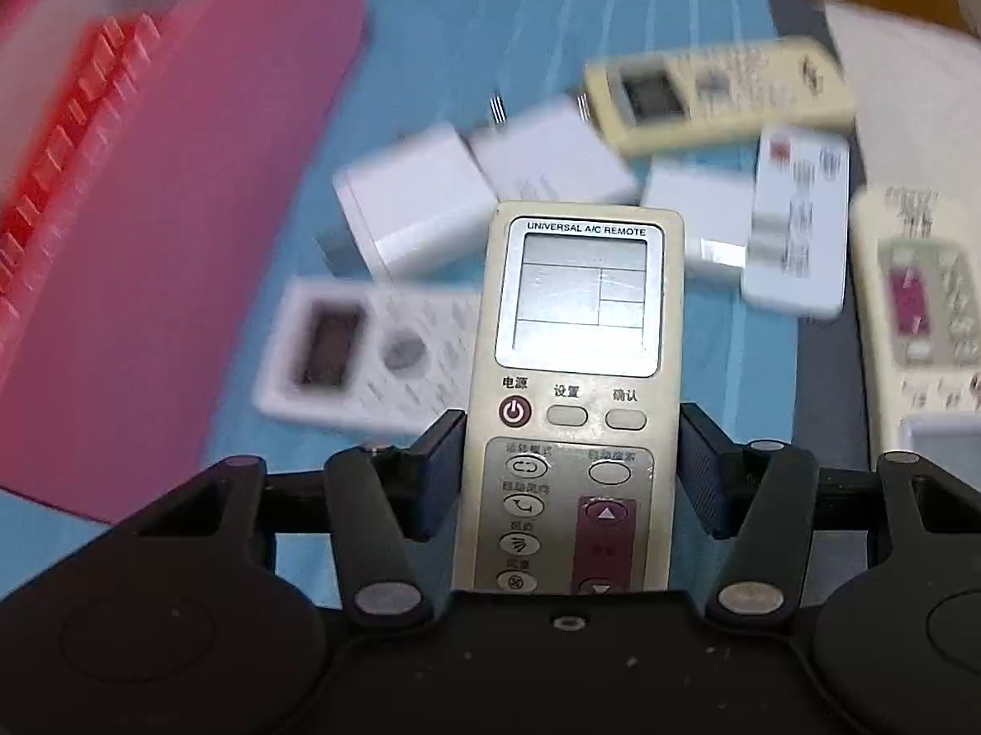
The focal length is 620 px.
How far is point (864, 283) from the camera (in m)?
0.21
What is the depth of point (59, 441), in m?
0.13
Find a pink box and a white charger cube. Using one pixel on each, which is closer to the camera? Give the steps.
Pink box: pixel (92, 408), depth ≈ 14.6 cm
White charger cube: pixel (418, 204), depth ≈ 22.7 cm
Depths: 14.6 < 22.7
Closer to the camera: pink box
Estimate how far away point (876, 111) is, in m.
0.27
